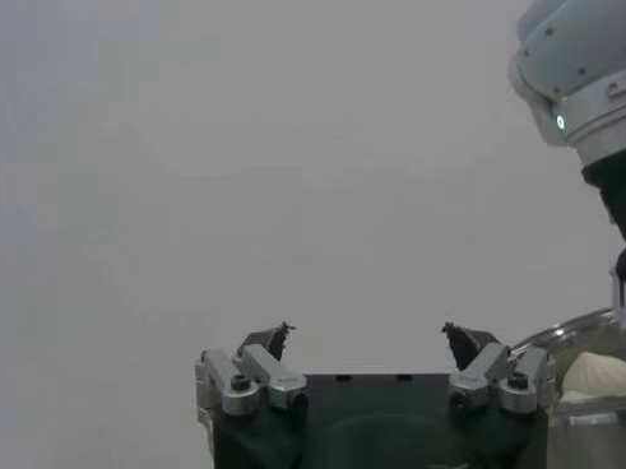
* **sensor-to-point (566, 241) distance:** 73.3 centimeters
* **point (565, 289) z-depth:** 71.4 centimeters
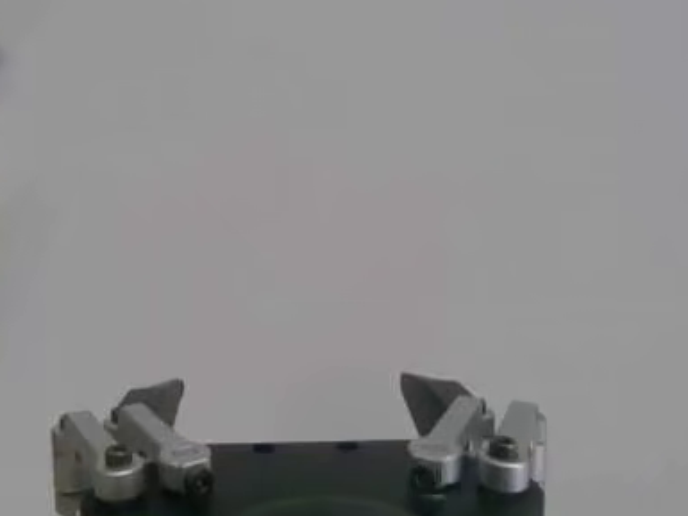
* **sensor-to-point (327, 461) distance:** 15.4 centimeters
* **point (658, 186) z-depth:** 40.1 centimeters
